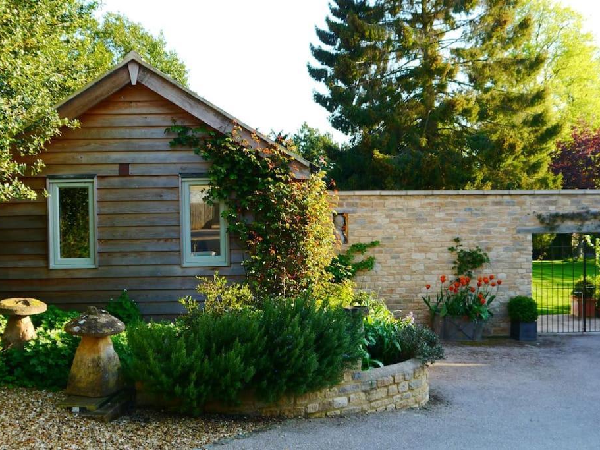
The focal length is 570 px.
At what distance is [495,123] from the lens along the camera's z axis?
2065 cm

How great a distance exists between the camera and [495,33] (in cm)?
2023

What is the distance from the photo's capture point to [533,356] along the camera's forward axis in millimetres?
9834

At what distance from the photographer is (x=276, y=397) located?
5.89 m

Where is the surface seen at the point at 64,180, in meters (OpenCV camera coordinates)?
(-3.77, -0.72, 9.23)

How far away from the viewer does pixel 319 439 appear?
5432 millimetres

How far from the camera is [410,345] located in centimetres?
725

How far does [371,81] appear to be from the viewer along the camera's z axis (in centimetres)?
2070

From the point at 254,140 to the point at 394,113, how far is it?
1176 centimetres

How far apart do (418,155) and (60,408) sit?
15.0 metres

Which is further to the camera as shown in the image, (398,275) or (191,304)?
(398,275)

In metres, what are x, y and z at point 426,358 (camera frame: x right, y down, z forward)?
(1.54, 1.62, 6.97)

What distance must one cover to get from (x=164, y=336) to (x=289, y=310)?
1376 millimetres

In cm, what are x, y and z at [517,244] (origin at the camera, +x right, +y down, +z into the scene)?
(436, 40, 1143)

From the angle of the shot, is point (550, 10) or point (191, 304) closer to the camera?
point (191, 304)

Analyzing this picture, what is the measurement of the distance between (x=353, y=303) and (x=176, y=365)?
15.0 feet

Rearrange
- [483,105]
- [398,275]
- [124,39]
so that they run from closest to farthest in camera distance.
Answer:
[398,275], [483,105], [124,39]

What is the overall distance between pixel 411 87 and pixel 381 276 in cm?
1055

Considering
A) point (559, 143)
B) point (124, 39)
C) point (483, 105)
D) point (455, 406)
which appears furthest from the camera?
point (124, 39)

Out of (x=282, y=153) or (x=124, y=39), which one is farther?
(x=124, y=39)

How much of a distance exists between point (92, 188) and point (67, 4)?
3.80 meters

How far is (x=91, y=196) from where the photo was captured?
928cm

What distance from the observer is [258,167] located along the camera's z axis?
9081mm
